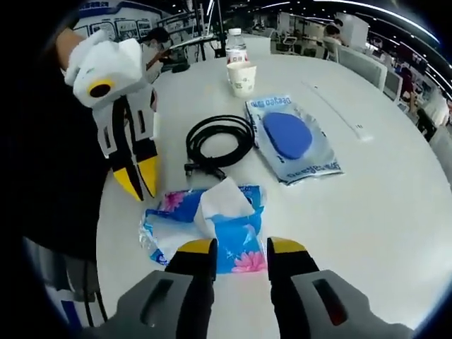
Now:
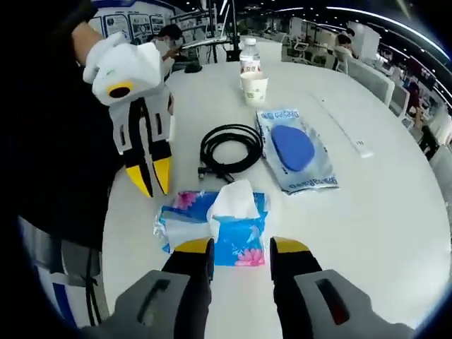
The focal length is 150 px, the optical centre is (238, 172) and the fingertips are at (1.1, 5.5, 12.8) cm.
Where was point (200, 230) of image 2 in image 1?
[193, 232]
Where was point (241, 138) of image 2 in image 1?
[231, 130]
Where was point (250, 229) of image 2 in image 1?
[245, 229]
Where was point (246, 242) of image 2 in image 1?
[243, 244]
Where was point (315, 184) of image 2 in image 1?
[316, 171]
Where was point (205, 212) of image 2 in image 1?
[193, 213]
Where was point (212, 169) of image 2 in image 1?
[200, 164]
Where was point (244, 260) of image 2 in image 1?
[241, 266]
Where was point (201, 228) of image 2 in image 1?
[193, 231]
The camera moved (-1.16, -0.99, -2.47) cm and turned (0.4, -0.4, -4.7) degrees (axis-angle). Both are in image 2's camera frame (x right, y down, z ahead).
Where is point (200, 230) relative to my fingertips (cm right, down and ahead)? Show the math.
Same point in image 1: (193, 232)
Lens distortion: too large to triangulate
Estimated depth ≈ 15.7 cm
Right of the camera ≈ -4.3 cm
Down from the camera ≈ 6.5 cm
Offset = (right, down, depth) - fingertips = (-4.3, 6.5, 15.7) - (1.1, 5.5, 12.8) = (-5.4, 1.0, 2.9) cm
Between the fingers? no
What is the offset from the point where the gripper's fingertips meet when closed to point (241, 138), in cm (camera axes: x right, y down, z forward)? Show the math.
Same point in image 1: (231, 130)
Lens distortion: small
With the camera's turn undone = (231, 130) rotated by (-0.4, 0.4, 4.7) degrees = (235, 131)
Disparity in y = 131 - 138 = -7 px, too small to triangulate
Estimated depth ≈ 29.1 cm
Right of the camera = (x - centre x) · depth / focal length = (241 - 238) · 29.1 / 150 = 0.6 cm
Down from the camera = (y - centre y) · depth / focal length = (138 - 172) · 29.1 / 150 = -6.6 cm
Offset = (right, down, depth) - fingertips = (0.6, -6.6, 29.1) - (1.1, 5.5, 12.8) = (-0.5, -12.1, 16.3) cm
Between the fingers? no
